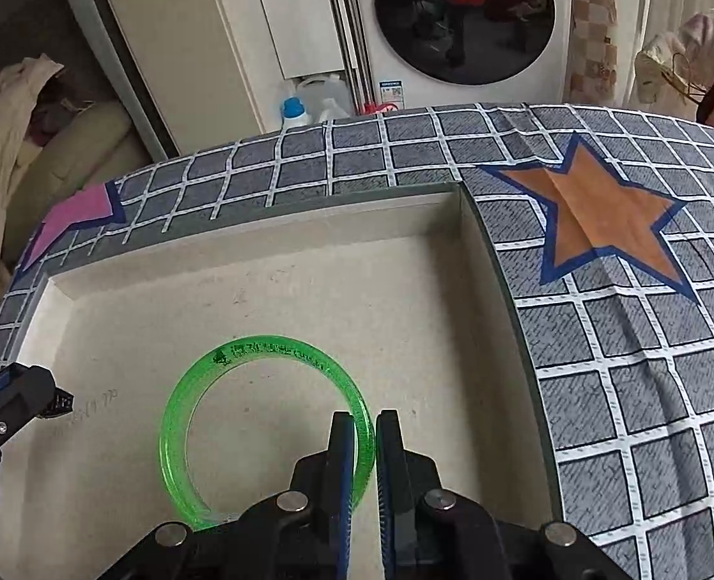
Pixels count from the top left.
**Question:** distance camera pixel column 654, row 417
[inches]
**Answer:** approx. 5.4 in

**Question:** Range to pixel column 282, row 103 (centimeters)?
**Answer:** approx. 108.9 cm

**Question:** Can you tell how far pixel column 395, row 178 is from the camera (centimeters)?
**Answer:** approx. 26.1 cm

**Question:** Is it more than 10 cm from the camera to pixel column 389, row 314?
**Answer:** yes

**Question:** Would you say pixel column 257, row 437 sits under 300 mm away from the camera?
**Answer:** yes

